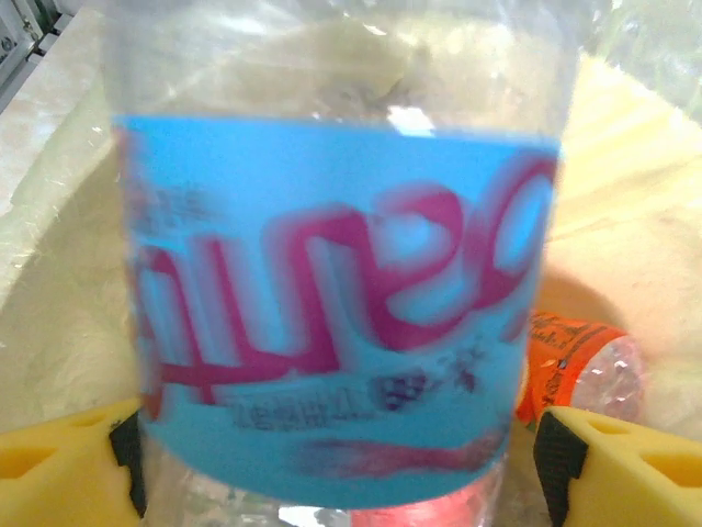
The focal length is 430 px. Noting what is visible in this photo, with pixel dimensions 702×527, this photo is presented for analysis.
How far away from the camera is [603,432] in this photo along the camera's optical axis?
8.0 cm

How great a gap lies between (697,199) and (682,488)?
0.177 meters

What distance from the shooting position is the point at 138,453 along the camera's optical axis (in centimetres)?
8.8

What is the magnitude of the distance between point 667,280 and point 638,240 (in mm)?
23

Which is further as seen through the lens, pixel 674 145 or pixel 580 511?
pixel 674 145

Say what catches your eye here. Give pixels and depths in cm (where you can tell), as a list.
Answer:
- blue-labelled bottle [329,307]
- orange-labelled bottle [570,368]: 19.5 cm

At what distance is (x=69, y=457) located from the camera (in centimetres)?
6.7

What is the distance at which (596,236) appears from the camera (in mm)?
235

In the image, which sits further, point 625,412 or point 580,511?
point 625,412

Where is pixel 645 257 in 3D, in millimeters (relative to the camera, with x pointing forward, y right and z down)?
(218, 154, -5)

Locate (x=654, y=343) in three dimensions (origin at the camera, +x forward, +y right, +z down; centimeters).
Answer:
(21.6, 15.7, 3.8)

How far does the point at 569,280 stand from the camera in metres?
0.251

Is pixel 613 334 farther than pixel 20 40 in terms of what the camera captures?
No

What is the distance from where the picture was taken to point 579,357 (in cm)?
19.6

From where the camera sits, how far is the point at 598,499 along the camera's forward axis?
0.074 m

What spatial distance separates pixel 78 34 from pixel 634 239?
523 mm

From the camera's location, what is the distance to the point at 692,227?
7.67 inches

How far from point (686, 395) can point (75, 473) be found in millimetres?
238
